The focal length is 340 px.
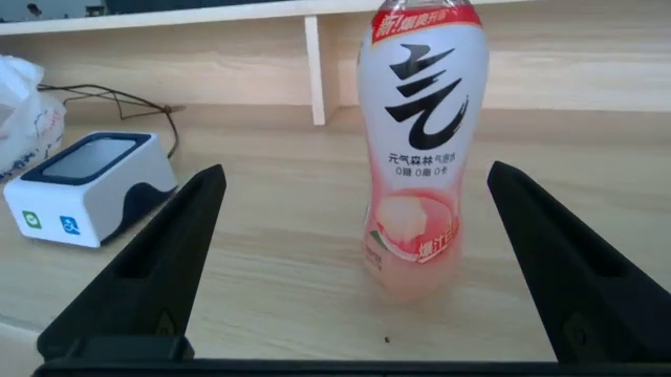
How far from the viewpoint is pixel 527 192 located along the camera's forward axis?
0.104 m

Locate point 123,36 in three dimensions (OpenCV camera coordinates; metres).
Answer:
(-0.396, -0.281, 0.638)

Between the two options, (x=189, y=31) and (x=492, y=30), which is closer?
(x=492, y=30)

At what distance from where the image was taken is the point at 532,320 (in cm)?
18.5

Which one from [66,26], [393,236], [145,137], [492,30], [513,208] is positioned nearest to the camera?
[513,208]

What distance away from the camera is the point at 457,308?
0.196 metres

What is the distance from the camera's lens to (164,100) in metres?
0.681

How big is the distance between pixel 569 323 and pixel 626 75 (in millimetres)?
465

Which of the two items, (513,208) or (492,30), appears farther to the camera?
(492,30)

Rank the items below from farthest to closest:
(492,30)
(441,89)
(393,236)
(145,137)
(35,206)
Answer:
(492,30) > (145,137) > (35,206) > (393,236) > (441,89)

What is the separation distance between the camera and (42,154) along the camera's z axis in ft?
1.503

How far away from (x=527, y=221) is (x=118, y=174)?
306 mm

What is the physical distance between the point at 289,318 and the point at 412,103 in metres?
0.137

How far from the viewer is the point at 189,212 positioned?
9.5 centimetres

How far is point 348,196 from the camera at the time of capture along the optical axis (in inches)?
11.84

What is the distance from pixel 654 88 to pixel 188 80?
692mm

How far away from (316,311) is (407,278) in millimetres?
58

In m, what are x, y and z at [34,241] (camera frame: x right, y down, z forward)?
(-0.261, 0.048, 0.296)

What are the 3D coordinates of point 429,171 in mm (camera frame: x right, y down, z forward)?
(48, -8, 177)

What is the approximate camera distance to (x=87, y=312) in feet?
0.213

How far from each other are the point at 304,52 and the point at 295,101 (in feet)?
0.268

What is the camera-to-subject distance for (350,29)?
1.548 feet

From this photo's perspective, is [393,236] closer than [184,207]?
No
